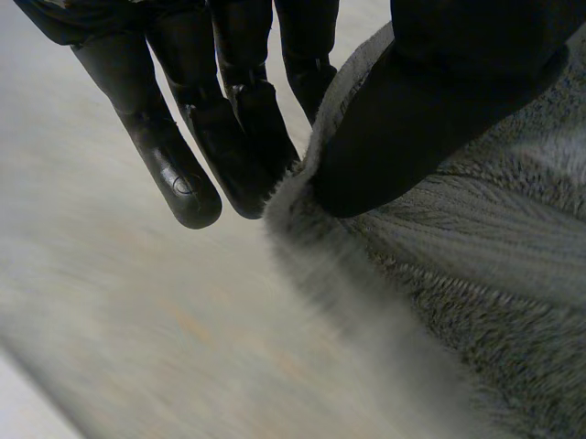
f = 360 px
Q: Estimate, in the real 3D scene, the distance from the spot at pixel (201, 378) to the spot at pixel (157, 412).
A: 8.1 centimeters
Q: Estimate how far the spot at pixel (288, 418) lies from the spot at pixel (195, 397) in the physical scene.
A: 13.8 centimeters
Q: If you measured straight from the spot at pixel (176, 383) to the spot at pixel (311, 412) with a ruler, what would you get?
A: 20.1 centimeters
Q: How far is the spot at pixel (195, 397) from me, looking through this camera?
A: 51.4 centimeters
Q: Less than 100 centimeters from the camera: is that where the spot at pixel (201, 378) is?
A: yes
